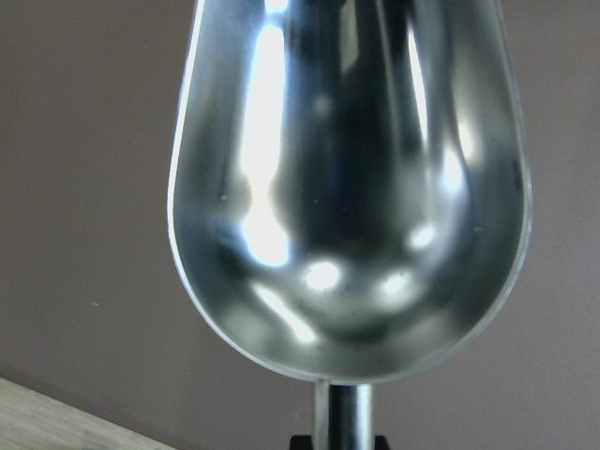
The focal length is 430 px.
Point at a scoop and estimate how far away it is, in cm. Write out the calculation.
Location: (351, 187)
Endpoints: (169, 225), (529, 225)
Size in pixels = 529 - 169 = 360 px
Physical size ≈ 11.5 cm
Distance from the camera = focal length × physical size / size in pixels = 430 × 11.5 / 360 = 13.7 cm
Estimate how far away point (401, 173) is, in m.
0.139
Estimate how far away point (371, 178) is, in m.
0.140
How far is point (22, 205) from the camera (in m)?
0.397
